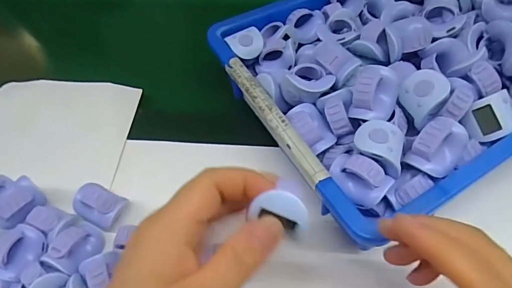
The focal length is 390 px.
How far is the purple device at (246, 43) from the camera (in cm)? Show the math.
Edges: (232, 50), (262, 37)
Physical span ≈ 3.0 cm
Span in pixels = √((262 - 232)² + (50 - 37)²) = 33 px
Distance = focal length × physical span / span in pixels = 390 × 3.0 / 33 = 35.5 cm
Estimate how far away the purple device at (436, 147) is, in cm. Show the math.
Edges: (455, 121), (423, 171)
Physical span ≈ 4.1 cm
Span in pixels = √((455 - 423)² + (171 - 121)²) = 59 px
Distance = focal length × physical span / span in pixels = 390 × 4.1 / 59 = 27.1 cm
